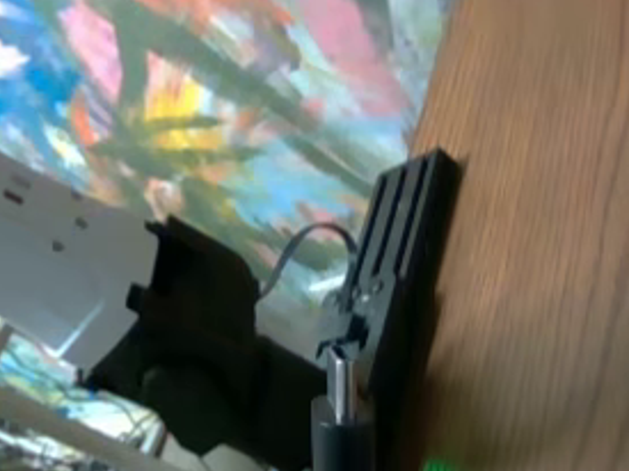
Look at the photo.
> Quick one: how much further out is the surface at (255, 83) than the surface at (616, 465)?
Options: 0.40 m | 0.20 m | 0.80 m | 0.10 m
0.80 m
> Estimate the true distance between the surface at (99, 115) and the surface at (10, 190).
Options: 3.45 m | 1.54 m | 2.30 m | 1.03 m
1.03 m
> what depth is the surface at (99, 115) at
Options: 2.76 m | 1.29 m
1.29 m
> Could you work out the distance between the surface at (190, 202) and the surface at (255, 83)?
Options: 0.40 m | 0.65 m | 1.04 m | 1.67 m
0.40 m
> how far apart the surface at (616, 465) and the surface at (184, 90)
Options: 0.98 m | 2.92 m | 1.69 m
0.98 m
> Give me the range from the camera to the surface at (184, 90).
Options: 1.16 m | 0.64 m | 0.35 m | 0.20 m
1.16 m
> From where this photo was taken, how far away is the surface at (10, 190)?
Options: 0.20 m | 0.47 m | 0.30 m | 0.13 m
0.30 m
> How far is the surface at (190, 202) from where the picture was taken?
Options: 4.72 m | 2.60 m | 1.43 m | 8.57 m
1.43 m
